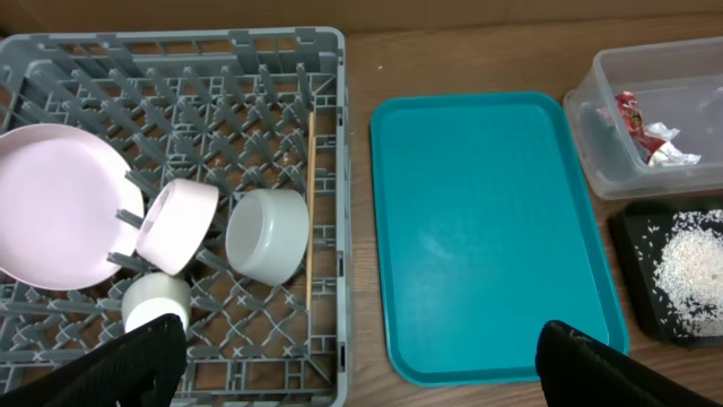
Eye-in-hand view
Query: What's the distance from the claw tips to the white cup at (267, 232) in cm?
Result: 31.0 centimetres
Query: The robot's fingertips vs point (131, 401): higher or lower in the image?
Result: higher
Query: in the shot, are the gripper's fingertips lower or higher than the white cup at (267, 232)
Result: lower
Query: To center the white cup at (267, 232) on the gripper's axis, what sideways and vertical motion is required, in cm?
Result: left 10.1 centimetres, down 12.5 centimetres
